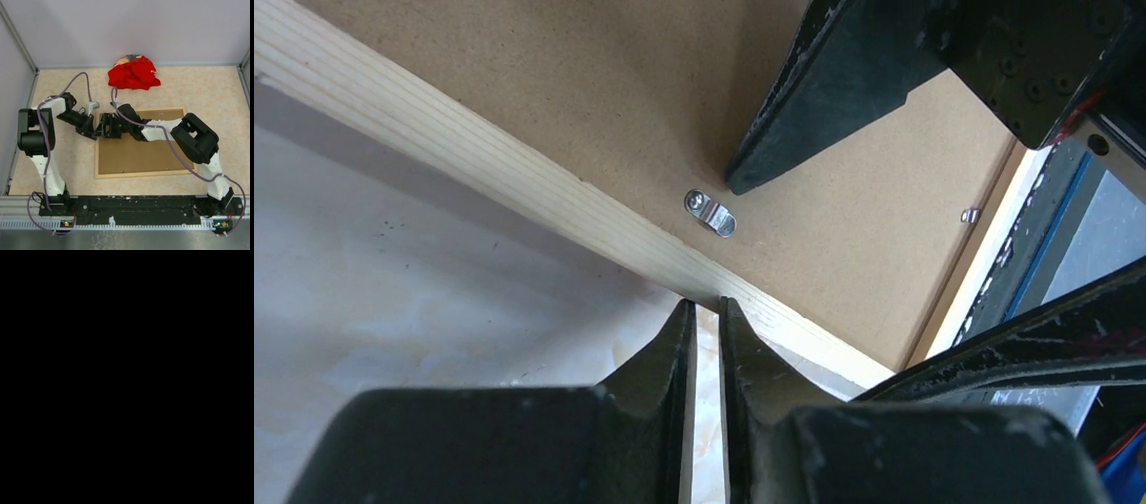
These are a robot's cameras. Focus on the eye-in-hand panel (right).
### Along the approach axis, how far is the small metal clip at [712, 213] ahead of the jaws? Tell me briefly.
Still 0.024 m.

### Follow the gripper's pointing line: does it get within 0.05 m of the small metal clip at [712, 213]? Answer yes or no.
yes

